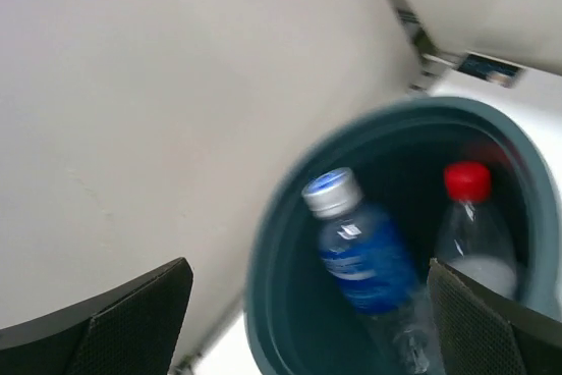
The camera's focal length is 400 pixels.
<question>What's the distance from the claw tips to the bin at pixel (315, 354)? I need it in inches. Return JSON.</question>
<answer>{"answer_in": 7.1}</answer>
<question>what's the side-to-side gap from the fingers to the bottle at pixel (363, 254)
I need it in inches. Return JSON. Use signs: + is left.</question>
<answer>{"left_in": -1.4}</answer>
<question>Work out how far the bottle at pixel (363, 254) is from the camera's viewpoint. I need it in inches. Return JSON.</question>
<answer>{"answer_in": 12.3}</answer>
